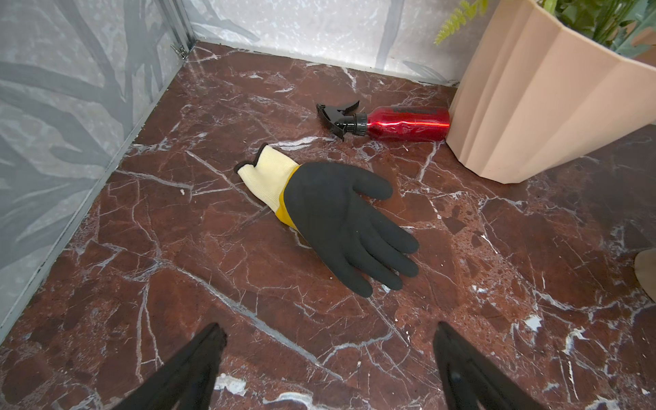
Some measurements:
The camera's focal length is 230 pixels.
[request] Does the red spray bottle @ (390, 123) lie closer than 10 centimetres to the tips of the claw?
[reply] no
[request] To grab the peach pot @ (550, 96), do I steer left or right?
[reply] right
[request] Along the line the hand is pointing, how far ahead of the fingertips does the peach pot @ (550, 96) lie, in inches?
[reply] approximately 7 inches
